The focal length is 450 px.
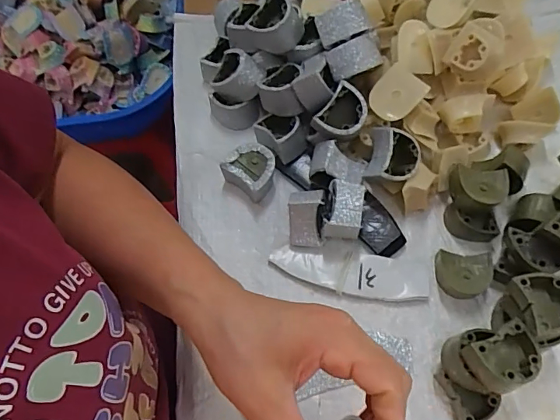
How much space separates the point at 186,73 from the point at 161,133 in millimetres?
210

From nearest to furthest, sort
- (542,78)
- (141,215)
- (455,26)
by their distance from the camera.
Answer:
(141,215), (455,26), (542,78)

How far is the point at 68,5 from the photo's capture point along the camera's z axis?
2.324 feet

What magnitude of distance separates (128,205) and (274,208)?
17.3 cm

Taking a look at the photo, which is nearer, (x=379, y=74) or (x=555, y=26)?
(x=379, y=74)

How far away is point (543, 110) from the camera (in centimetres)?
45.0

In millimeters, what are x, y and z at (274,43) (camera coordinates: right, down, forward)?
(-5, -167, 447)

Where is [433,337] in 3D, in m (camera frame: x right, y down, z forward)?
(0.136, 0.114, 0.396)

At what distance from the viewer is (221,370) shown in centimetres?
23.7

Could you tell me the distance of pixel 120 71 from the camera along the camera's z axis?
697 mm

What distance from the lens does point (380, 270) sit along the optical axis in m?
0.413

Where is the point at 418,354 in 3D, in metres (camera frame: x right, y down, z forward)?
(0.122, 0.127, 0.393)

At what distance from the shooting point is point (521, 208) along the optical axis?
410 mm

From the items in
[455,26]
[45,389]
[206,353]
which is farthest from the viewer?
[455,26]

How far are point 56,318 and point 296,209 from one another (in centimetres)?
22.9

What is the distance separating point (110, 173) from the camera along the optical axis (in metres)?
0.334

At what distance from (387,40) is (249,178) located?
226 mm

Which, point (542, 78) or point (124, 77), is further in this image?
point (124, 77)

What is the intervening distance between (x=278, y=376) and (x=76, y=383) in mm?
103

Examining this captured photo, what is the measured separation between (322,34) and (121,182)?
241 millimetres

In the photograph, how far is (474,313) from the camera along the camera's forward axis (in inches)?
15.76

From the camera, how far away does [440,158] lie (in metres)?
0.431

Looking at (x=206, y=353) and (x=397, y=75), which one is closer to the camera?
(x=206, y=353)
